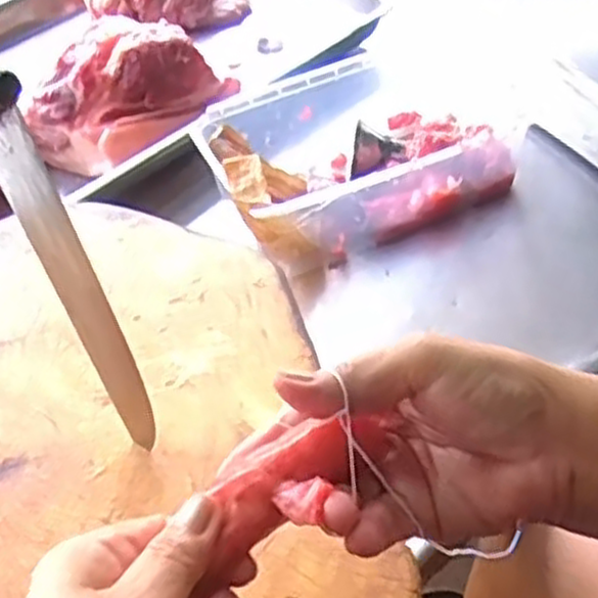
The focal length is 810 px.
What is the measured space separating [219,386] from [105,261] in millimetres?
132

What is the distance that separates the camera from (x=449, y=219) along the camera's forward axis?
66.1cm

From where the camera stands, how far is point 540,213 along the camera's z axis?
66.1 centimetres

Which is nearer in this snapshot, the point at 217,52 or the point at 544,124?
the point at 544,124

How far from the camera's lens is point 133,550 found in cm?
28.7

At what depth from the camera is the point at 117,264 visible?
1.715 ft

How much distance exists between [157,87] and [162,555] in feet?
1.744

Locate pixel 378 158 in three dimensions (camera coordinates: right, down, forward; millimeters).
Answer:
(66, -116, 672)

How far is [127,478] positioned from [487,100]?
0.805 m

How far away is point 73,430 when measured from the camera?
1.433ft

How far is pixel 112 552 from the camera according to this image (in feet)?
0.919

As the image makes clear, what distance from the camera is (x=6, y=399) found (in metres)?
0.457

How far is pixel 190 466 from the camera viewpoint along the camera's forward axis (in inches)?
16.38

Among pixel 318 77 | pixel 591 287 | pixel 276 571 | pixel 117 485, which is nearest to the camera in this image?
pixel 276 571

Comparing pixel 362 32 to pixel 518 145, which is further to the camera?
pixel 362 32

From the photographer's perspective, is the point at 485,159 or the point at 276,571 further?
the point at 485,159

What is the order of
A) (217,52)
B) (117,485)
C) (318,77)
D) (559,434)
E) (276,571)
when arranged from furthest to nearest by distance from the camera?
1. (217,52)
2. (318,77)
3. (117,485)
4. (276,571)
5. (559,434)

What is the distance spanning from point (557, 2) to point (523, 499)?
789 millimetres

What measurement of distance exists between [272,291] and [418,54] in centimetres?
67.7

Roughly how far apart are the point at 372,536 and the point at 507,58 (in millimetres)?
848

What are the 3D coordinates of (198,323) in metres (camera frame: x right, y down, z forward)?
(-0.060, 0.015, 0.489)

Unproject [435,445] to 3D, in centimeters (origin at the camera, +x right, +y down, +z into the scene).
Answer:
(5.6, 6.0, 33.7)

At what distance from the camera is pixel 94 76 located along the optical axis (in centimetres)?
71.7
